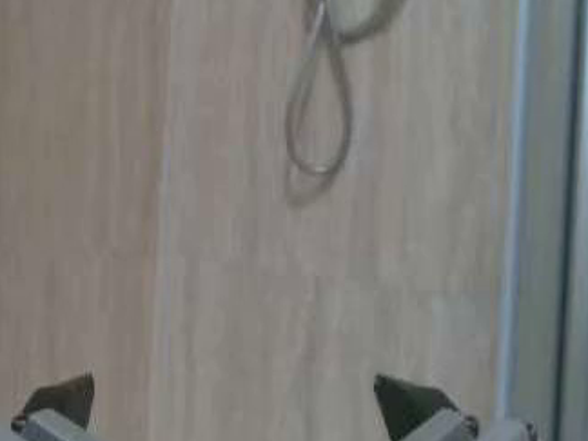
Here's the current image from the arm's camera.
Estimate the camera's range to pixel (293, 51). 46.8 inches.
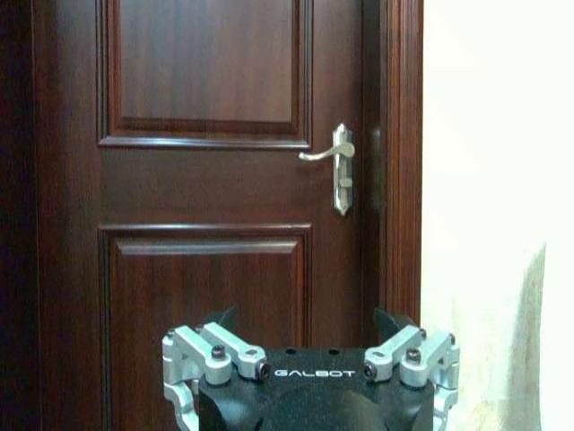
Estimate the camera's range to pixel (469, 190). 22.4 inches.
